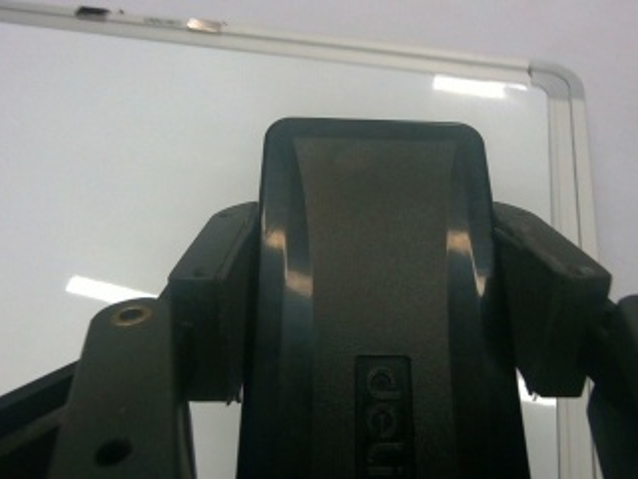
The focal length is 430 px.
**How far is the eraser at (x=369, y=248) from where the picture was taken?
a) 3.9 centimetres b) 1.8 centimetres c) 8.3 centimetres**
c

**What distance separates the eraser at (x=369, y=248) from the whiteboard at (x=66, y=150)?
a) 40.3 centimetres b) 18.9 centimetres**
b

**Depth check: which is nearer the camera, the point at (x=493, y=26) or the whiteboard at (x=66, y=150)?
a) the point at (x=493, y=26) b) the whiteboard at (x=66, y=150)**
b

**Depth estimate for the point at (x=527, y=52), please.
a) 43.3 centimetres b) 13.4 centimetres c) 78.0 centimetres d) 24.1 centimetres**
d

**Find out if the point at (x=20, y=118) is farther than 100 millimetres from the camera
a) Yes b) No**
a

